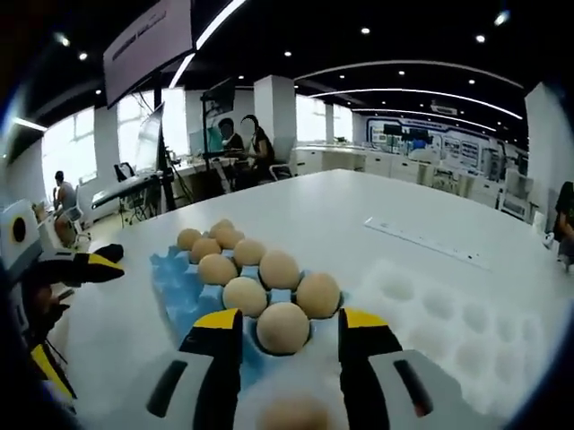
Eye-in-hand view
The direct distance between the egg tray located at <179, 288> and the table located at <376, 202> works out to 52.2 cm.
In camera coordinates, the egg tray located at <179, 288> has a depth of 18.0 cm.
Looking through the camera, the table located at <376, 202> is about 51.4 cm away.
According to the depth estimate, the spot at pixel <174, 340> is 14.0 cm from the camera.
